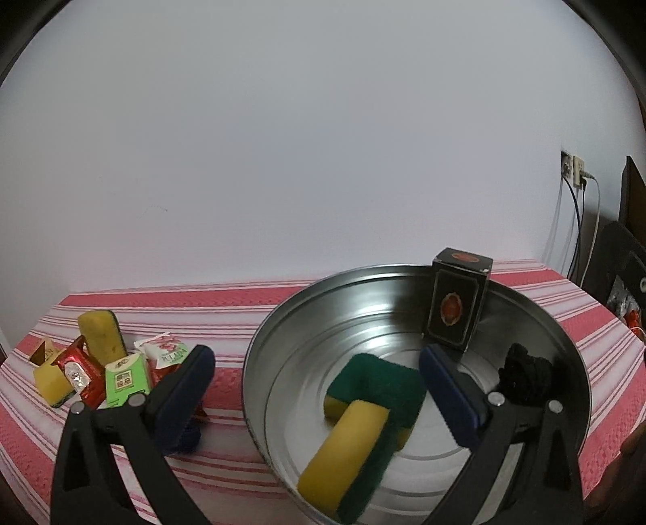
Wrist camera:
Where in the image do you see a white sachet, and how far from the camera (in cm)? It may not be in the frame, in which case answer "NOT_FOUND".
(166,351), 21.4 cm
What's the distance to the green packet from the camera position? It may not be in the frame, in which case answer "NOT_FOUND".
approximately 16.0 cm
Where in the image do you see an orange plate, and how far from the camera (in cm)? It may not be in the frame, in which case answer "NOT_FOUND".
NOT_FOUND
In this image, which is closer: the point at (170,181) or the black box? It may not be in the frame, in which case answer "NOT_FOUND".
the black box
